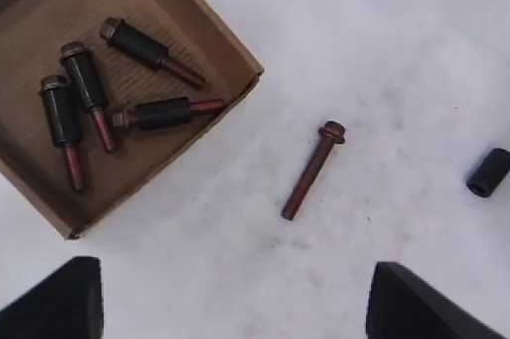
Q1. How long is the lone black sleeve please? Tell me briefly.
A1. 3.8 cm end to end.

